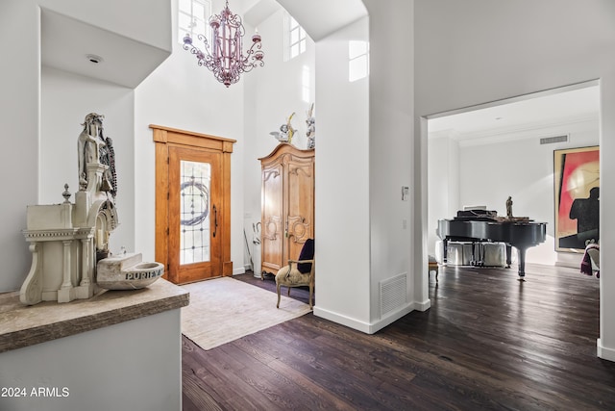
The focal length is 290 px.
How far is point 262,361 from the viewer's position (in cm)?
252

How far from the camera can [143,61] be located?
2.10 meters

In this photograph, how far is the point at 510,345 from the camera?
2803 mm

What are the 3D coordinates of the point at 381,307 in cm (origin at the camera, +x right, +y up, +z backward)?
(81, -112, -319)

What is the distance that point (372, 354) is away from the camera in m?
2.62

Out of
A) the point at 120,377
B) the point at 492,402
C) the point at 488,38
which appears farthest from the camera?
the point at 488,38

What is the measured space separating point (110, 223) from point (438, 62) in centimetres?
380

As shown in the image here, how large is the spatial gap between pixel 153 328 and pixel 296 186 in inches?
134

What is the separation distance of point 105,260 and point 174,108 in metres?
4.22

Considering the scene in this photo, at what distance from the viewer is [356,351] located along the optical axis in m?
2.67

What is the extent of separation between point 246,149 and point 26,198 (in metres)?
4.65

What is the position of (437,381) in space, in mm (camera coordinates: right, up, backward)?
(998, -1348, -2223)

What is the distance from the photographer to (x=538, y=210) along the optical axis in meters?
6.77

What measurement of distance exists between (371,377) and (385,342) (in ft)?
2.15

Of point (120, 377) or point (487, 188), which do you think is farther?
point (487, 188)

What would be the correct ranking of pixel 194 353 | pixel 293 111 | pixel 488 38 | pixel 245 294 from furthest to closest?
pixel 293 111
pixel 245 294
pixel 488 38
pixel 194 353

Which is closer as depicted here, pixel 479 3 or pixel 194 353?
pixel 194 353

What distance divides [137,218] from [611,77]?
5.80 meters

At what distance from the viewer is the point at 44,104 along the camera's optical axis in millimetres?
2195

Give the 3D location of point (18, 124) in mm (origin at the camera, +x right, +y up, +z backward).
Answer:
(-1465, 410, -1471)

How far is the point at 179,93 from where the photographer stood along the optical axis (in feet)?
16.4

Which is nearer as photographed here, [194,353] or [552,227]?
[194,353]

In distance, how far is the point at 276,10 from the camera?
581 centimetres
